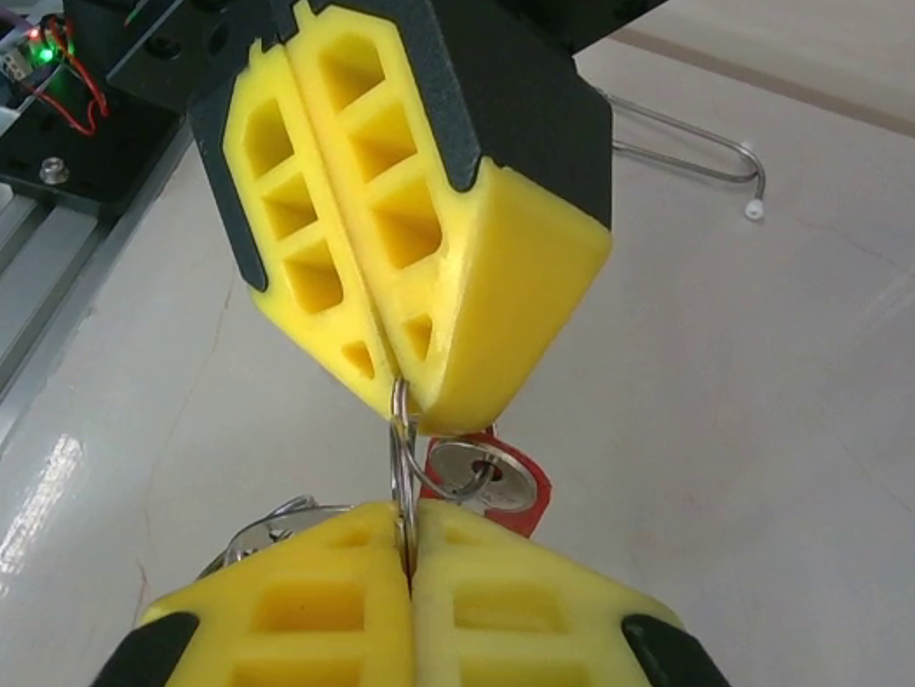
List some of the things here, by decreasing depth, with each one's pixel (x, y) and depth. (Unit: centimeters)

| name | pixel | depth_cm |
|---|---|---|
| silver metal object | [755, 173] | 49.0 |
| silver metal ring | [403, 422] | 9.5 |

